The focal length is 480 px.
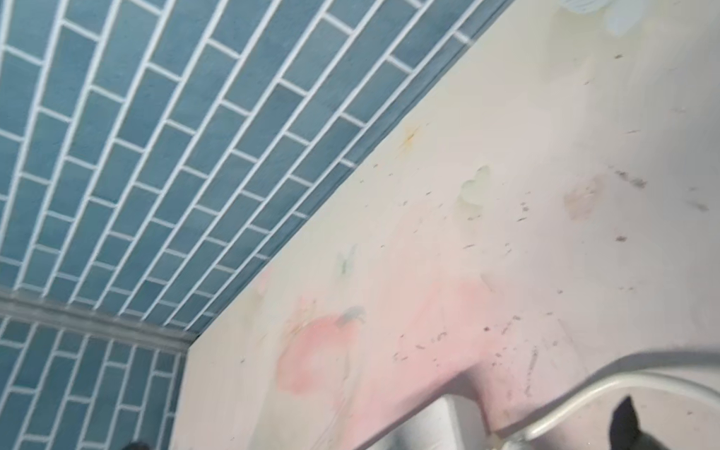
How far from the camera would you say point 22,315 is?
834 millimetres

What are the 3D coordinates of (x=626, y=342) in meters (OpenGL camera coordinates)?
(0.144, -0.058, -0.256)

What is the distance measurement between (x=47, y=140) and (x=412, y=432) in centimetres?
53.8

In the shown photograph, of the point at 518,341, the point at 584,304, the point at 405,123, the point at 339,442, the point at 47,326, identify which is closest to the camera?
the point at 584,304

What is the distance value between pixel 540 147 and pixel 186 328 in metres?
0.80

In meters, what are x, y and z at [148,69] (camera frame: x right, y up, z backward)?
(-0.229, 0.159, -0.516)

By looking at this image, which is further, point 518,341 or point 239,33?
point 239,33

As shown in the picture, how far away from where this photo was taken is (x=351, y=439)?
1.430 ft

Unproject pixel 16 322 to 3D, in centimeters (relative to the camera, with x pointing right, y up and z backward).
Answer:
(-57.1, -14.8, -83.1)

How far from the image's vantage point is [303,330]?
1.900ft

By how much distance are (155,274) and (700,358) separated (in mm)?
774

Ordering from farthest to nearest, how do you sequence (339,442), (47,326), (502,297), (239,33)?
1. (47,326)
2. (239,33)
3. (339,442)
4. (502,297)

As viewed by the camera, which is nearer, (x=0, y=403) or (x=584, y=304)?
(x=584, y=304)

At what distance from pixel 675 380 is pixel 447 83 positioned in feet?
1.09

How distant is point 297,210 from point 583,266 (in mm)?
474

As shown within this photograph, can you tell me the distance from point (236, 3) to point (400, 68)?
0.18m

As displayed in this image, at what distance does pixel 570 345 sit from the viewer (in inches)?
11.17

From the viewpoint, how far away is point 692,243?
9.57 inches

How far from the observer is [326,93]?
1.801 ft

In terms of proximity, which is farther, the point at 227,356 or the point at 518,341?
the point at 227,356

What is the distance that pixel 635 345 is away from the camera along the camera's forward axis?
25.2cm

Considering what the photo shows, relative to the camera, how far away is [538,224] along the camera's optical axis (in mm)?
329

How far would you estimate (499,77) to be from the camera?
0.42m
